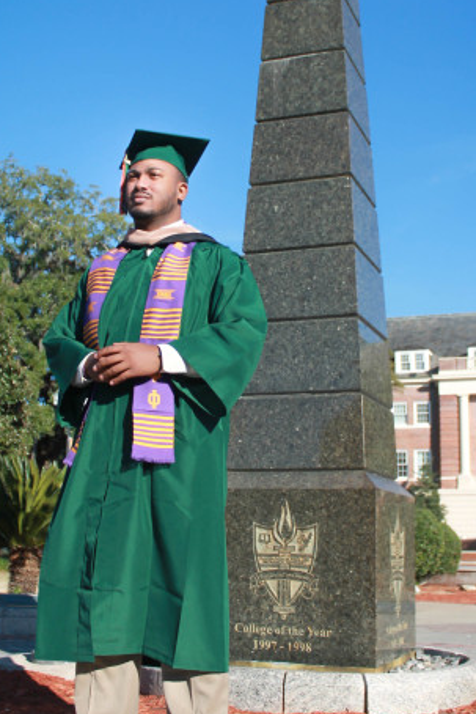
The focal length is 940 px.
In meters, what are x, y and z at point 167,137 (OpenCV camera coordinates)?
(-0.29, -0.89, 3.76)

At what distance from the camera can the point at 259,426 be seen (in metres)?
6.21

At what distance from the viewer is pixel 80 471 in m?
3.43

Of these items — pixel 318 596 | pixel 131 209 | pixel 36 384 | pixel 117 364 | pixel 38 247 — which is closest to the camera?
pixel 117 364

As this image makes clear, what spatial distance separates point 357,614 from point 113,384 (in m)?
2.95

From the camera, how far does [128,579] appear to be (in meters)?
3.27

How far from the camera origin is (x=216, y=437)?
11.5ft

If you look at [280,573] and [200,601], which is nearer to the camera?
[200,601]

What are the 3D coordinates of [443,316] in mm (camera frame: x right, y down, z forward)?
(13226, -2591, 60218)

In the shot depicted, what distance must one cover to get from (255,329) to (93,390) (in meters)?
0.65

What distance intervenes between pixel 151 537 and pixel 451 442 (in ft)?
178

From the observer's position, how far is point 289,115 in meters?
6.77

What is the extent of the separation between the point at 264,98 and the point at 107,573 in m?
4.54

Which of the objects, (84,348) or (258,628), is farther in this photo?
(258,628)

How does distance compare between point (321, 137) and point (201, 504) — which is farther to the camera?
point (321, 137)

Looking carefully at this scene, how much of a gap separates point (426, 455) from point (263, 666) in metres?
53.0

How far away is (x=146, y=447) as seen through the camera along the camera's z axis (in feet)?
10.7

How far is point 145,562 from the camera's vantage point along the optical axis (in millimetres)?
3314

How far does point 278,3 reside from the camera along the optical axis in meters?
7.03

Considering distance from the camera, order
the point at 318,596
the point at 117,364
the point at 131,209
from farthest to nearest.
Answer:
the point at 318,596 → the point at 131,209 → the point at 117,364

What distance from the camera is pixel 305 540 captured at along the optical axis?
19.0 feet

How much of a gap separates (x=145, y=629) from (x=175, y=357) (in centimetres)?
95

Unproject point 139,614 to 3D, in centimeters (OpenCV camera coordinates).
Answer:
(-34, 88, 329)
